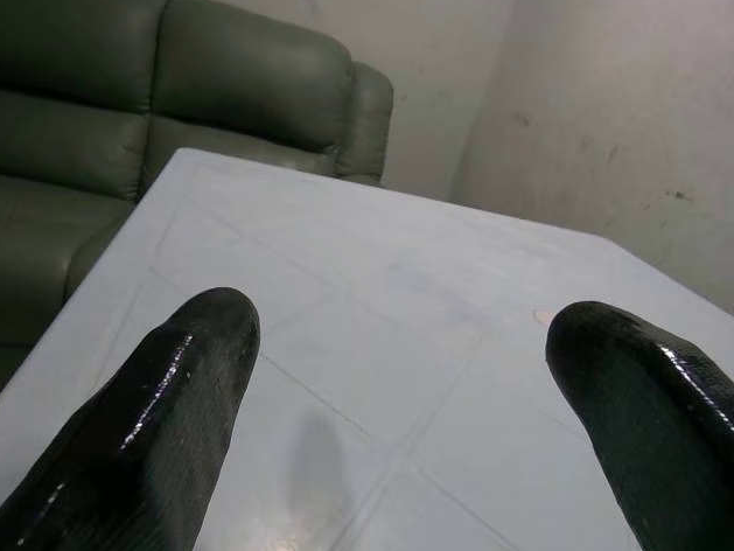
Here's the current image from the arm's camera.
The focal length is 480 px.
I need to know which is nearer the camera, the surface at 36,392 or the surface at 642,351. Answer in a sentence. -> Measured from the camera, the closer of the surface at 36,392 and the surface at 642,351 is the surface at 642,351.
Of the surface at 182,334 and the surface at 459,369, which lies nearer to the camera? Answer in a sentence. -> Looking at the surface at 182,334 and the surface at 459,369, the camera sits closer to the surface at 182,334.
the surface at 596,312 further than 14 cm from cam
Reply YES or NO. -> NO
